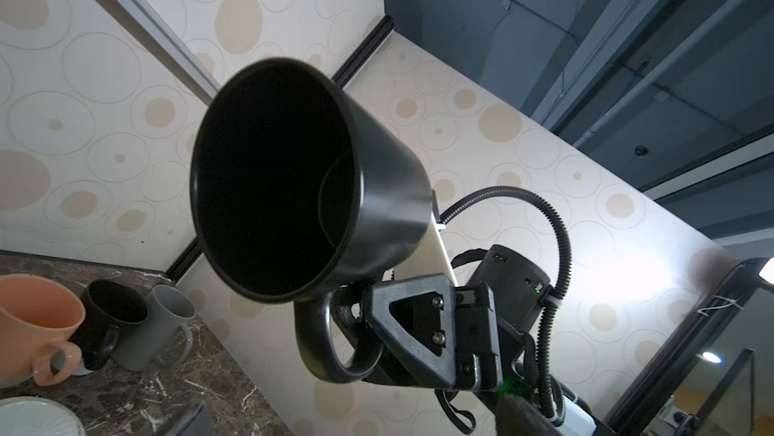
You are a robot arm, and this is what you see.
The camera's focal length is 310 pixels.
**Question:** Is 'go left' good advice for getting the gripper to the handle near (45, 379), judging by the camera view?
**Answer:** Yes.

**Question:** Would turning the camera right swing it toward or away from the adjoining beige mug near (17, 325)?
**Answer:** Away from.

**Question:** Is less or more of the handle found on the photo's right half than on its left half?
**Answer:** Less.

